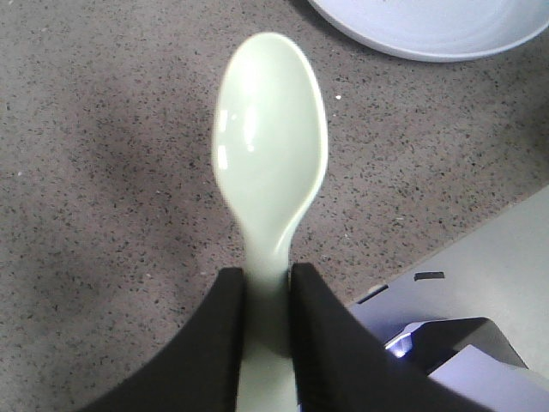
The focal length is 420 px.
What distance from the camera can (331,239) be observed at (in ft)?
0.892

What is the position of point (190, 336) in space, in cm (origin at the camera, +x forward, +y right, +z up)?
(8.1, -1.4, -2.8)

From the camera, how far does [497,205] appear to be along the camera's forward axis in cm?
28.3

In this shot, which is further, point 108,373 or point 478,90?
point 478,90

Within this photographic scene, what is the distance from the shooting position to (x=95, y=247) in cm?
26.6

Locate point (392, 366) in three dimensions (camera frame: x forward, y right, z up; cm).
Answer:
(7.1, 2.2, -3.0)

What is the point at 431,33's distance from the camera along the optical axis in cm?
31.2

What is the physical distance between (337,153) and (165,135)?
4.71 inches

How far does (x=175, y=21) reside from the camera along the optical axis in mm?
326

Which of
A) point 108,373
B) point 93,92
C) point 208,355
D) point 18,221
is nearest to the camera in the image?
point 208,355

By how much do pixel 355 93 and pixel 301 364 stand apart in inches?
9.55

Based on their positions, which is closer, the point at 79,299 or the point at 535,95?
the point at 79,299

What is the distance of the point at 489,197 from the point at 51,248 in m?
0.284

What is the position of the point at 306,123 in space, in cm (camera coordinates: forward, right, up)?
(11.8, 1.2, 1.8)

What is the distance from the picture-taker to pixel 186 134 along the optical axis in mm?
294

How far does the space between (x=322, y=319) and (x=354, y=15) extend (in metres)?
0.281

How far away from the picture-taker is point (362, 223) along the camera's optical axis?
27.6 cm

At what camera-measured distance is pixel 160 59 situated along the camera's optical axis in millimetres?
314

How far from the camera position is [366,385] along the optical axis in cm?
6.5

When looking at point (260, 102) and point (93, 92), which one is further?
point (93, 92)

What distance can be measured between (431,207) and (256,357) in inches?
8.25

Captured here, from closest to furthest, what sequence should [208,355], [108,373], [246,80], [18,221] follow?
[208,355] < [246,80] < [108,373] < [18,221]

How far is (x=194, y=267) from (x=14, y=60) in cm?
20.4
